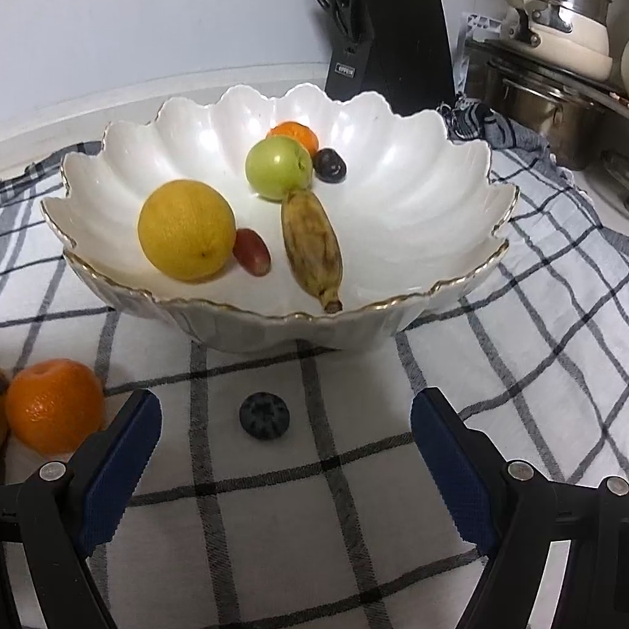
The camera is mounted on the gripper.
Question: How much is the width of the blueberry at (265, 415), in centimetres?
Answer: Somewhere near 2.2cm.

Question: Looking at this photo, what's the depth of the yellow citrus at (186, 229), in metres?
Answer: About 0.185m.

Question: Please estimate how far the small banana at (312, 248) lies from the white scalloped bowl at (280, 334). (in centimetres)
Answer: Approximately 7.6cm.

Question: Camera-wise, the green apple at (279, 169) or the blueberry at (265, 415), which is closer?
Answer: The blueberry is the nearer one.

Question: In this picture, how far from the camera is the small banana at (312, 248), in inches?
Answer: It's about 8.0in away.

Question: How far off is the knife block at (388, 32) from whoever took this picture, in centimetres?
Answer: I'd estimate 33.8cm.

